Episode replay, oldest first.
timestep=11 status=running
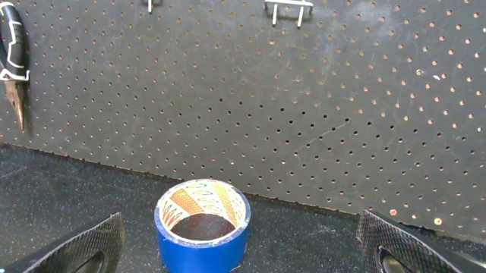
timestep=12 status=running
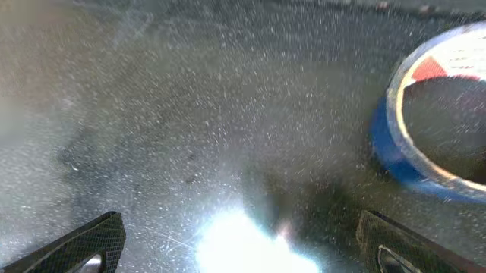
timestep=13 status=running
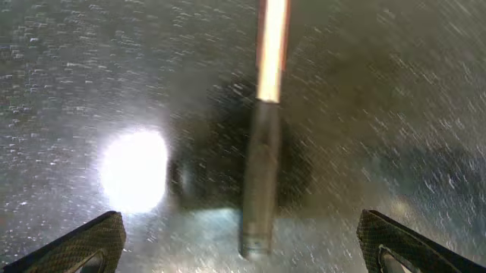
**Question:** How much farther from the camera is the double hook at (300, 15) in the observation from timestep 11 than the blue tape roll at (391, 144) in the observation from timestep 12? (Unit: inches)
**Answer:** 6.1 inches.

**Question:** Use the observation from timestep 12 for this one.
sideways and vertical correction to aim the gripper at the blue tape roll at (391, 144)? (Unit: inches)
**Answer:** 3.0 inches to the right, 0.4 inches up.

